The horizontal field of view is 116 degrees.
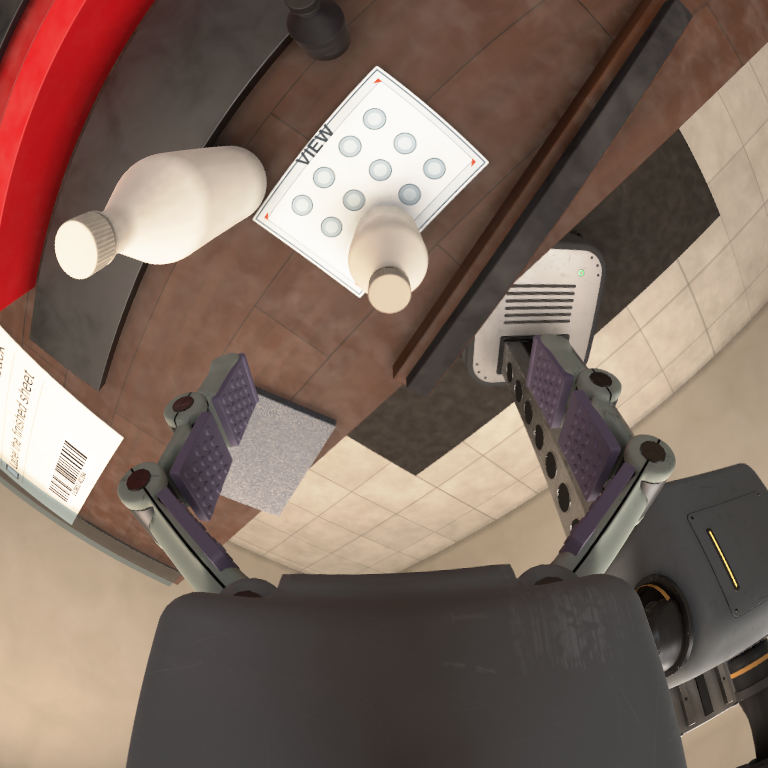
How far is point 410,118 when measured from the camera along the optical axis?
324 millimetres

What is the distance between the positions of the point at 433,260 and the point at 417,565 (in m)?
2.288

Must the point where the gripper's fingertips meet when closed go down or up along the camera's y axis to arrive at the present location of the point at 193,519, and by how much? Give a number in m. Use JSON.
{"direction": "down", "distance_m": 0.037}

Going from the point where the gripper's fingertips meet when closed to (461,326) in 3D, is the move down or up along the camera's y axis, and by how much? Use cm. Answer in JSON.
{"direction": "up", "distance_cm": 5.8}

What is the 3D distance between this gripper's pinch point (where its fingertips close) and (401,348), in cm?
35.6

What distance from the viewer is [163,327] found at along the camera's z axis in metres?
0.468

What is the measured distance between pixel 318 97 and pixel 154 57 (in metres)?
0.198

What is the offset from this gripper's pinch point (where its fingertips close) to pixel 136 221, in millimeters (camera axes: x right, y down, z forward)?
(-158, -95, 48)

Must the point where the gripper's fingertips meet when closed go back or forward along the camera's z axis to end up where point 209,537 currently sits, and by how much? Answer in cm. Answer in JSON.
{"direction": "back", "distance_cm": 6.9}

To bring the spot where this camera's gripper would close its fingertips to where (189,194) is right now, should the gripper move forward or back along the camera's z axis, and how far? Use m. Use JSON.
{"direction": "forward", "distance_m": 0.076}

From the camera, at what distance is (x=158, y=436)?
59.2cm

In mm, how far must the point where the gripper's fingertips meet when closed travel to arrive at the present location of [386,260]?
160

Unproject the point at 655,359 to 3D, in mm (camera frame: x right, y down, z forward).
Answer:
(1202, -108, 1380)

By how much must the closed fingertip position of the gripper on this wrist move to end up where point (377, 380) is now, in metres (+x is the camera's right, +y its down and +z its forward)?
(-0.011, 0.002, 0.383)

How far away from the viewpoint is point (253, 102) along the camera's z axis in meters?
0.310

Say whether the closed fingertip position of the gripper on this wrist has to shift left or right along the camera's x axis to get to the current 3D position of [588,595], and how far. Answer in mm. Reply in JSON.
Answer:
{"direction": "right", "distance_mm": 27}

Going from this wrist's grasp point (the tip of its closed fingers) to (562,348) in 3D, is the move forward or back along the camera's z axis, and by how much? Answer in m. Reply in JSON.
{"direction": "back", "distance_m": 0.019}

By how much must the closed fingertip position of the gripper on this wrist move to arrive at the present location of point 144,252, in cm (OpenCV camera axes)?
(-16.6, -8.3, 7.3)

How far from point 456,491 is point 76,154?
6.259 feet

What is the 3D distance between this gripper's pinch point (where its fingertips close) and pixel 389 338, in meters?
0.349
